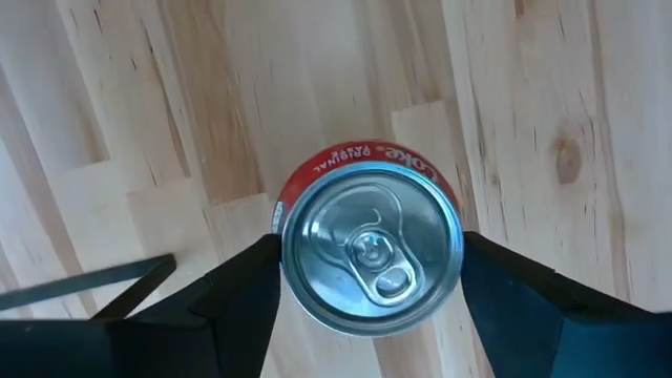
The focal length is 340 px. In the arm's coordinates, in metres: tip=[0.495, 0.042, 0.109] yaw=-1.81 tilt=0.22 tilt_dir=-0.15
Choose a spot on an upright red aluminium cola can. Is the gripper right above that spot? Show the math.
Upright red aluminium cola can: at (370, 249)
Spot straight below the gripper: (369, 251)
Offset right in the image ≈ 0.000 m
Offset up in the image ≈ 0.003 m
Image right, in the arm's axes = (cos(yaw), sin(yaw)) = (cos(-1.81), sin(-1.81)) = (-0.237, -0.972)
Image up, in the arm's axes = (-sin(yaw), cos(yaw)) = (0.972, -0.237)
Move = offset right * image right + offset up * image up = 0.000 * (-0.237, -0.972) + 0.003 * (0.972, -0.237) = (0.003, -0.001) m
Goal = tip + move = (0.495, 0.042) + (0.003, -0.001) = (0.498, 0.041) m
Distance to move = sqrt(0.003^2 + (-0.001)^2) = 0.003 m
Lined up (within 0.02 m)? 0.003 < 0.02, so yes
